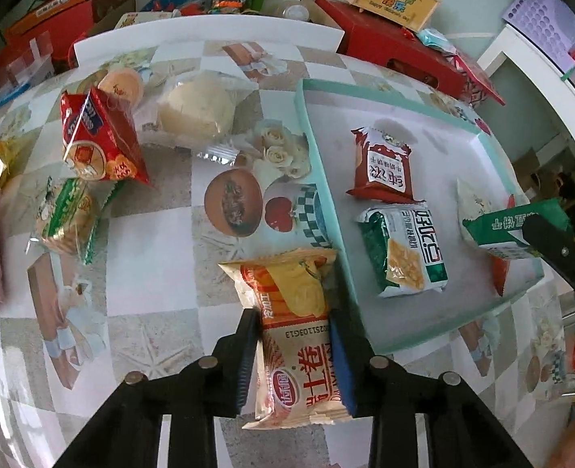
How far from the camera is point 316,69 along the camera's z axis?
0.832 ft

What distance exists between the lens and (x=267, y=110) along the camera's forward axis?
0.689 ft

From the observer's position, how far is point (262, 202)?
16.9cm

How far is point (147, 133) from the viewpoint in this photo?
0.480 ft

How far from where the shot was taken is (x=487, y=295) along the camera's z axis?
0.183 m

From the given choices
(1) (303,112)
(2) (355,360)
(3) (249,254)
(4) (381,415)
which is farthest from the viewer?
(1) (303,112)

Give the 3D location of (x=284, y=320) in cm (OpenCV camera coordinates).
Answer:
(-0.1, 3.8, 10.5)

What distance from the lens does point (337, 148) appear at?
0.205 m

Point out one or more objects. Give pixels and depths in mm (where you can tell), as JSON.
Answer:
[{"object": "tray", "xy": [324, 201]}, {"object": "table", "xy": [162, 238], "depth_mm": 144}, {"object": "yellow snack pack", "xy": [291, 331], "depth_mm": 103}]

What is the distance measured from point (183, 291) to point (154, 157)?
0.345 feet

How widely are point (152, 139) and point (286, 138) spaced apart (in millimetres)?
108

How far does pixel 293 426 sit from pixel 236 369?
0.050 metres

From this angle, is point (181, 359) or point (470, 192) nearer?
point (181, 359)

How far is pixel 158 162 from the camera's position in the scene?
16.4cm

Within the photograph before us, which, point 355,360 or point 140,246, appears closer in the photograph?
point 355,360

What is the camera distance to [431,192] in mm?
213

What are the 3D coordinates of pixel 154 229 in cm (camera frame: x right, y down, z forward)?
(-8.5, -0.4, 14.4)

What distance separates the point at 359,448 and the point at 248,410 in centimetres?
8.4
